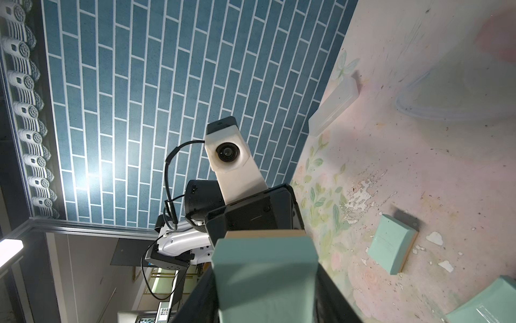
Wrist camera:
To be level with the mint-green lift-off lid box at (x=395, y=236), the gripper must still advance 0.16m.
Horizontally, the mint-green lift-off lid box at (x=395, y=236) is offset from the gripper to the right.
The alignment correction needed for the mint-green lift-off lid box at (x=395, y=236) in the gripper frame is 0.22m right and 0.14m down.
